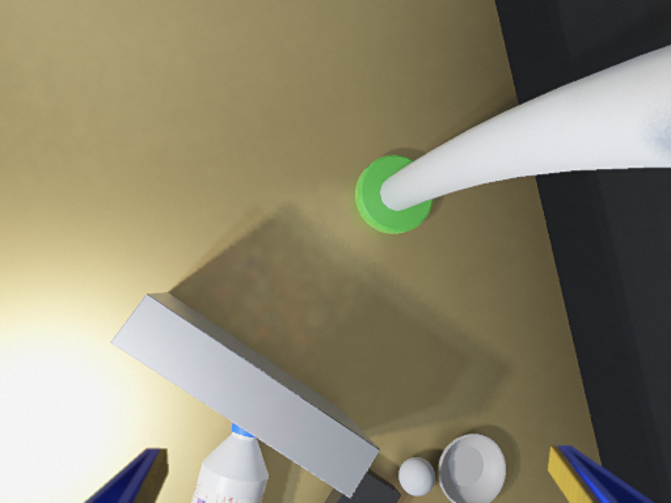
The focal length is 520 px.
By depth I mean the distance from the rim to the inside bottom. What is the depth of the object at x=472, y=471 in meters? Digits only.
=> 0.018
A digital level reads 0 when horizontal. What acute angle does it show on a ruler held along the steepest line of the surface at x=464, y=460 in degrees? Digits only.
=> 0
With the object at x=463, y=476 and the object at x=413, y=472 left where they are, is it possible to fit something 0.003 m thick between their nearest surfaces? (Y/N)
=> Y
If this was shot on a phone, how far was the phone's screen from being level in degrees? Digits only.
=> 12
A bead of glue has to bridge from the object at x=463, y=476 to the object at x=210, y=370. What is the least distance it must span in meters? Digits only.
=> 0.120
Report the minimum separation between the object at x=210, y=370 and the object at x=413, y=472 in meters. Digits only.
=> 0.085
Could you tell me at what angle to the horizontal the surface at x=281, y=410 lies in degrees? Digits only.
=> 0
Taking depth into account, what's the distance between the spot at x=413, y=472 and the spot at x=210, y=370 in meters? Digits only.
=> 0.273
